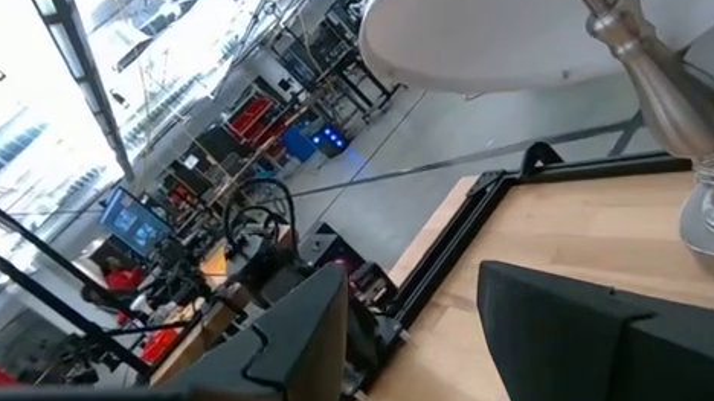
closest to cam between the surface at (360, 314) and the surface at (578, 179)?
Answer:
The surface at (360, 314)
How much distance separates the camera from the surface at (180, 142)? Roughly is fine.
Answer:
491cm
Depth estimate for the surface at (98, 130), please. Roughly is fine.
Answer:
459cm
